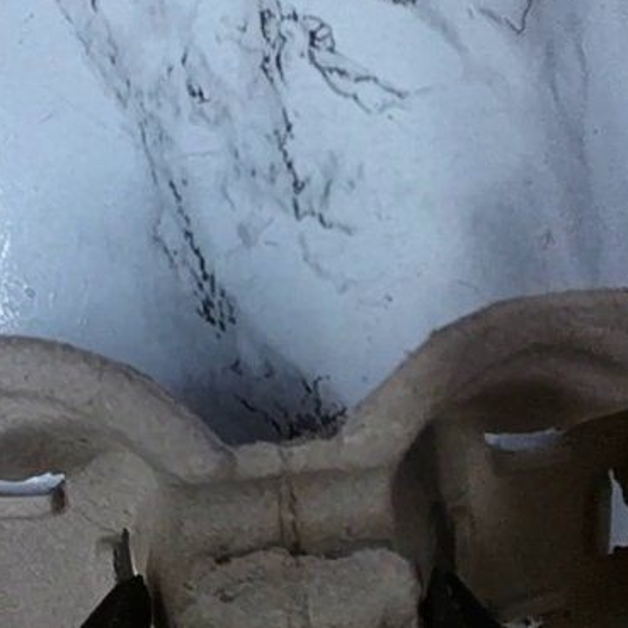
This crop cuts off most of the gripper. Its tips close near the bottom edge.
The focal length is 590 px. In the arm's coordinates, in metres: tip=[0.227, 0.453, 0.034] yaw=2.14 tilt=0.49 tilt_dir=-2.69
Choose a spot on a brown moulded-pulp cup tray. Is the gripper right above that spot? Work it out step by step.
Brown moulded-pulp cup tray: pixel (285, 557)
Spot straight below the gripper: (287, 607)
Offset right in the image ≈ -0.001 m
Offset up in the image ≈ 0.019 m
Image right, in the arm's axes = (cos(yaw), sin(yaw)) = (cos(2.14), sin(2.14)) = (-0.539, 0.842)
Image up, in the arm's axes = (-sin(yaw), cos(yaw)) = (-0.842, -0.539)
Move = offset right × image right + offset up × image up = -0.001 × (-0.539, 0.842) + 0.019 × (-0.842, -0.539) = (-0.015, -0.011) m
Target = tip + move = (0.227, 0.453) + (-0.015, -0.011) = (0.212, 0.442) m
Length of the move = √((-0.015)² + (-0.011)²) = 0.019 m
Lined up (within 0.02 m)? 0.019 < 0.02, so yes
